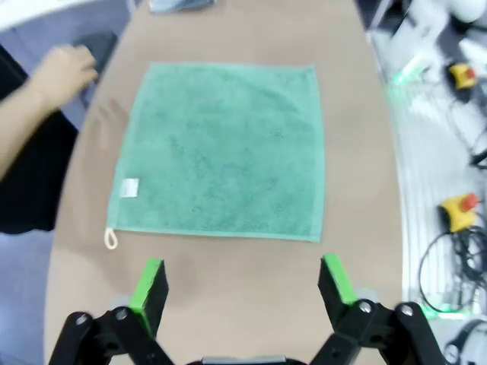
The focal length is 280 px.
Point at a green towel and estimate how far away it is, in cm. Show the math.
Location: (224, 148)
Opposite edges: (121, 147), (324, 155)
Span in pixels = sqrt((324 - 121)**2 + (155 - 147)**2) = 203 px
Physical span ~ 35.2 cm
Distance = focal length * physical span / span in pixels = 280 * 35.2 / 203 = 48.6 cm
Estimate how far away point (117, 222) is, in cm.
41.1
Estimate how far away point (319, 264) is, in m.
0.396
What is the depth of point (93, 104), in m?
0.490
